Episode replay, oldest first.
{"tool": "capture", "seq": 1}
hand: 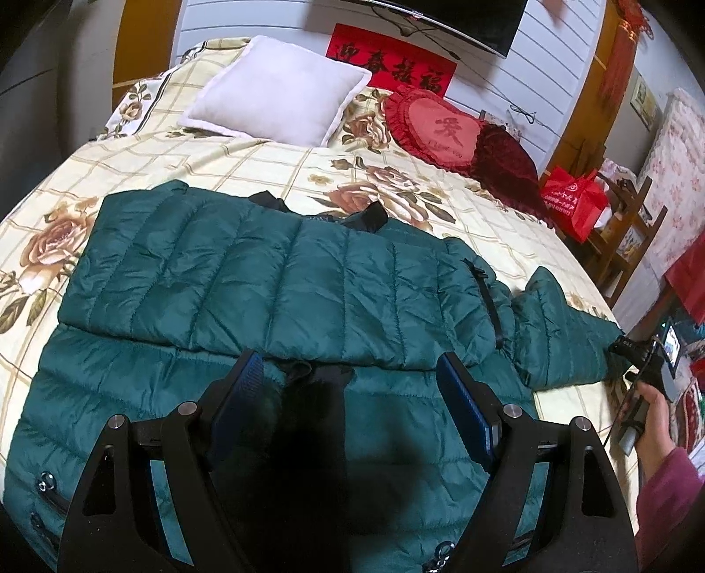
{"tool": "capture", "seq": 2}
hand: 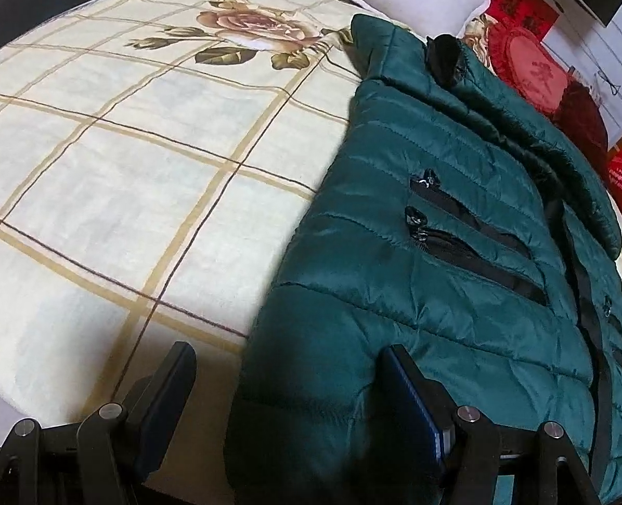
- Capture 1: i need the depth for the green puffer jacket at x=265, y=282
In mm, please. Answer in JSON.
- {"result_mm": 188}
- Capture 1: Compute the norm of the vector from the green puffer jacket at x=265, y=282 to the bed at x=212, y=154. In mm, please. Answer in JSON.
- {"result_mm": 379}
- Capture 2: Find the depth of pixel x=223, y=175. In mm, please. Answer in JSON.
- {"result_mm": 176}
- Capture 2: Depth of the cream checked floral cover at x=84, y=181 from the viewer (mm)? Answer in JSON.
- {"result_mm": 143}
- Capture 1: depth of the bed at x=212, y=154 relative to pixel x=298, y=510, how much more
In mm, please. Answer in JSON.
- {"result_mm": 299}
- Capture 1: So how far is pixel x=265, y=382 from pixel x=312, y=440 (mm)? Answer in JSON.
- {"result_mm": 49}
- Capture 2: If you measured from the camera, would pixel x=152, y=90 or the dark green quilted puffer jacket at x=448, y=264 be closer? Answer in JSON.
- {"result": "dark green quilted puffer jacket at x=448, y=264"}
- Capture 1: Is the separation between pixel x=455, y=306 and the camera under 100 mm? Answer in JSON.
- {"result": false}
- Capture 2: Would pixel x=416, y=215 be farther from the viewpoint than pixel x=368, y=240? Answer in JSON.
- {"result": true}
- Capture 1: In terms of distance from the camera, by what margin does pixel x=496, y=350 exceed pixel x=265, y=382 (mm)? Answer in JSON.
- {"result_mm": 68}
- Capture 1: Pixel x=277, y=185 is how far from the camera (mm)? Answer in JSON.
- {"result_mm": 401}
